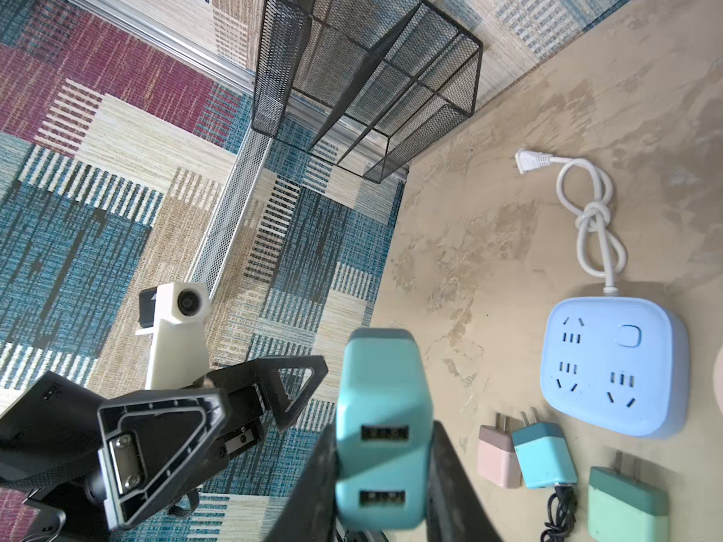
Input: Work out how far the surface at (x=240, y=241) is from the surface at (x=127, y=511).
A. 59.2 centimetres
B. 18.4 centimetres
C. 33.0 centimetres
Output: A. 59.2 centimetres
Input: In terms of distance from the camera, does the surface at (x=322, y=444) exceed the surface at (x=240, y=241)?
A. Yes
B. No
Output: B. No
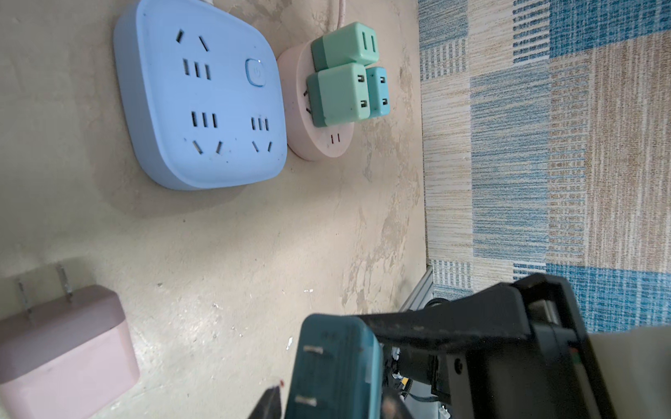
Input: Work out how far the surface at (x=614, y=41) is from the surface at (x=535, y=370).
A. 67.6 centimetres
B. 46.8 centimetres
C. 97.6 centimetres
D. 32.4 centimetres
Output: A. 67.6 centimetres
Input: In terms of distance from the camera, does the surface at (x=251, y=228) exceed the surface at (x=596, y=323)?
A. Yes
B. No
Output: B. No
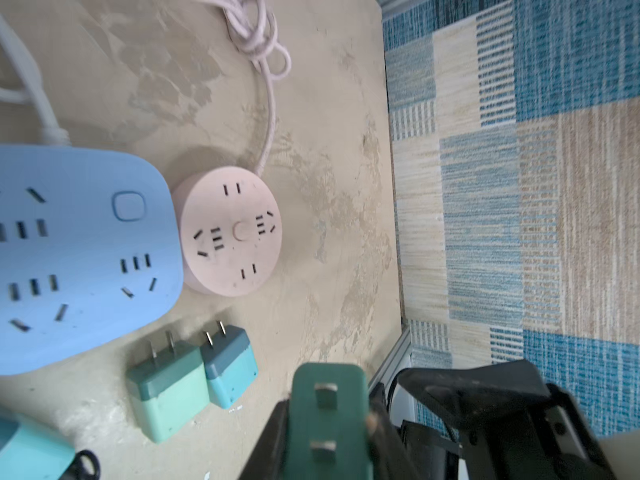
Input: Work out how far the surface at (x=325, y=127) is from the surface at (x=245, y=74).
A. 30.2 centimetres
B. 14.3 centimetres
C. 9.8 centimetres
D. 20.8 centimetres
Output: B. 14.3 centimetres
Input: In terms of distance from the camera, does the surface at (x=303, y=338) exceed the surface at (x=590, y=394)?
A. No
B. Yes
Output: A. No
